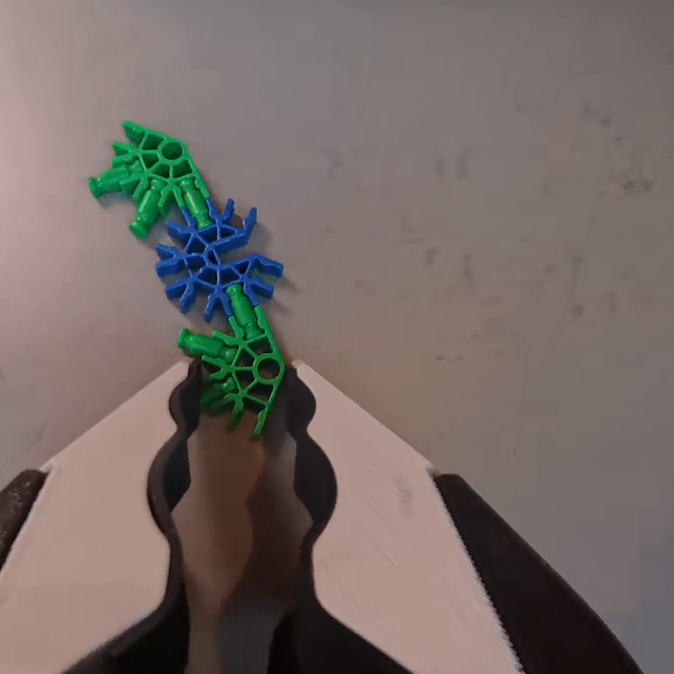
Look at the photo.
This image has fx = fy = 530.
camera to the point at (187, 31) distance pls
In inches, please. 7.7 in
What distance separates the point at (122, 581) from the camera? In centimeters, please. 6.6 cm
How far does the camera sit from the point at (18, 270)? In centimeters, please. 15.4 cm
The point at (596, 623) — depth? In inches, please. 2.8 in
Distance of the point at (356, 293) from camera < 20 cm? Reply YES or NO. YES
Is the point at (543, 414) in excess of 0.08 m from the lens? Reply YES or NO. YES
